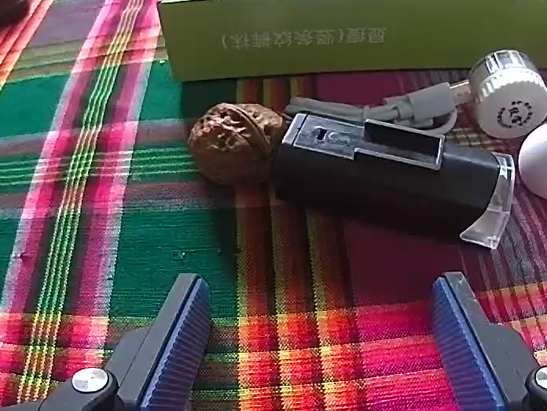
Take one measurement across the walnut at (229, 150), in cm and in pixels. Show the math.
Physical size ≈ 2.7 cm
Opposite edges: (218, 184), (247, 103)
Size in the image = √((247 − 218)² + (184 − 103)²) = 86 px
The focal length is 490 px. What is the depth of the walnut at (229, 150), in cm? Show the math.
Depth = focal length × physical size / size in the image = 490 × 2.7 / 86 = 15.4 cm
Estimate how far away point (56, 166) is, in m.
0.156
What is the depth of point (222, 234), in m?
0.139
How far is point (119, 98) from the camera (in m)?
0.178
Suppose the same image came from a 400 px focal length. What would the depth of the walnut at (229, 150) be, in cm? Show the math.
Depth = focal length × physical size / size in the image = 400 × 2.7 / 86 = 12.6 cm
